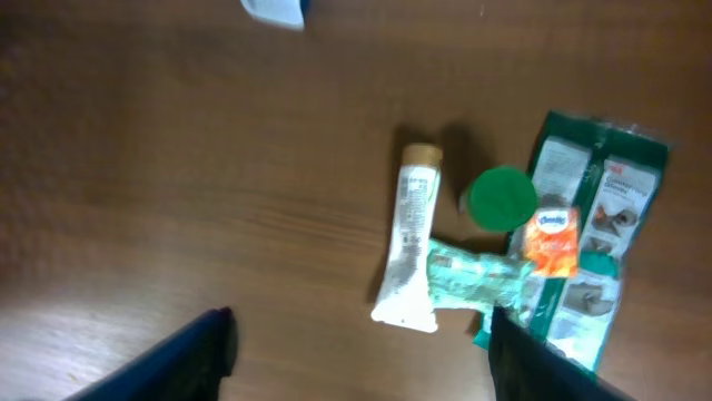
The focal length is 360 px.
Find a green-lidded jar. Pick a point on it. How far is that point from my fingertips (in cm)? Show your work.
Where the fingertips would meet: at (352, 332), depth ≈ 9.5 cm
Green-lidded jar: at (497, 199), depth ≈ 36.4 cm
Forward = object depth − fingertip depth = 36.4 − 9.5 = 26.9 cm
Right of the fingertips ≈ 14.7 cm
Down from the fingertips ≈ -3.4 cm
Total distance = √(forward² + right² + down²) = √(26.9² + 14.7² + (-3.4)²) = 30.8 cm
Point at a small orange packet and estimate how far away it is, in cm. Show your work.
Location: (552, 226)
Edges: (551, 208), (551, 276)
Size in the image = 276 − 208 = 68 px
True size ≈ 7.6 cm
Depth = focal length × true size ÷ size in the image = 360 × 7.6 ÷ 68 = 40.2 cm
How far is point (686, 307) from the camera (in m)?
0.407
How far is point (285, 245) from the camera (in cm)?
47.4
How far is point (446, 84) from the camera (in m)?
0.464
